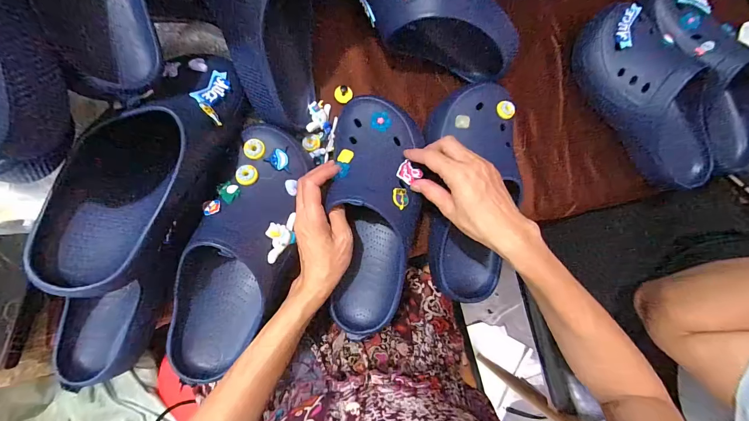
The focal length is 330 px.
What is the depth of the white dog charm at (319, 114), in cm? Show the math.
Opposite edges: (314, 101), (314, 131)
True span ≈ 4.1 cm
Apparent span = 131 - 101 = 30 px
Depth = focal length · true span / apparent span = 330 · 4.1 / 30 = 45.1 cm
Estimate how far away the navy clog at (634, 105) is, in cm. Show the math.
Opposite edges: (594, 16), (711, 176)
True span ≈ 28.9 cm
Apparent span = √((711 - 594)² + (176 - 16)²) = 198 px
Depth = focal length · true span / apparent span = 330 · 28.9 / 198 = 48.2 cm
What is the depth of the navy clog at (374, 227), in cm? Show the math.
Opposite edges: (373, 95), (367, 336)
True span ≈ 29.2 cm
Apparent span = √((373 - 367)² + (336 - 95)²) = 241 px
Depth = focal length · true span / apparent span = 330 · 29.2 / 241 = 40.0 cm
